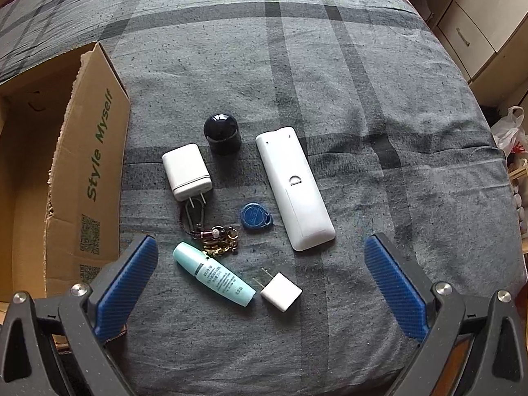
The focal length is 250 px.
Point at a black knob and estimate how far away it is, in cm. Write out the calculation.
Location: (221, 127)
Edge pixels: (217, 114), (226, 154)
Span in pixels = √((226 − 217)² + (154 − 114)²) = 41 px
Real span ≈ 4.5 cm
Depth = focal length × real span / span in pixels = 250 × 4.5 / 41 = 27.4 cm
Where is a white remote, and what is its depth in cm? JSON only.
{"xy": [303, 210], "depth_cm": 24.1}
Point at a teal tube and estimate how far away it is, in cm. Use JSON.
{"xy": [207, 271], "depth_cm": 21.2}
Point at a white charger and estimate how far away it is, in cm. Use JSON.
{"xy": [189, 179], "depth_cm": 24.5}
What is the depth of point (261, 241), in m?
0.245
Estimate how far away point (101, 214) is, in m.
0.202
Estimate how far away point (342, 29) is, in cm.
38.3
